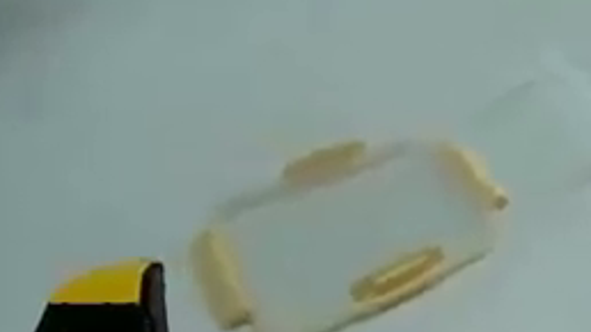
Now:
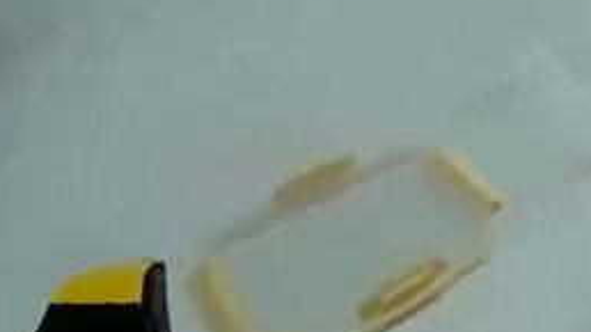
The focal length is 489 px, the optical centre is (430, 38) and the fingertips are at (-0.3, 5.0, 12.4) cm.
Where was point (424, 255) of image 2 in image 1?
[422, 243]
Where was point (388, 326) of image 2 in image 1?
[381, 308]
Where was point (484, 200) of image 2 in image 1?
[489, 195]
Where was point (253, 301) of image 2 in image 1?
[252, 270]
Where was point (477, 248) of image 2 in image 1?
[479, 242]
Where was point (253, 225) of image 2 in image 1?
[261, 196]
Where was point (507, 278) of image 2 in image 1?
[507, 273]
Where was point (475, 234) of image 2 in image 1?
[478, 228]
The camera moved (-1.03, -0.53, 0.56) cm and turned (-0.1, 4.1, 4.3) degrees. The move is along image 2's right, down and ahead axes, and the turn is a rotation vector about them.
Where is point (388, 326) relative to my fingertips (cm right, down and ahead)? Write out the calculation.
Same point in image 1: (381, 308)
Lens distortion: too large to triangulate
Estimated depth: about 24.3 cm
Right of the camera: about -2.4 cm
Down from the camera: about 16.4 cm
From the fingertips = (right, down, depth) - fingertips = (-2.4, 16.4, 24.3) - (-0.3, 5.0, 12.4) = (-2.1, 11.4, 11.9) cm
If I closed now, would that point be between the fingertips? no
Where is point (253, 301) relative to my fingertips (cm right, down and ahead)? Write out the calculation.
Same point in image 1: (252, 270)
Lens distortion: too large to triangulate
Estimated depth: about 24.5 cm
Right of the camera: about -10.5 cm
Down from the camera: about 15.5 cm
From the fingertips = (right, down, depth) - fingertips = (-10.5, 15.5, 24.5) - (-0.3, 5.0, 12.4) = (-10.2, 10.5, 12.1) cm
If I closed now, would that point be between the fingertips? no
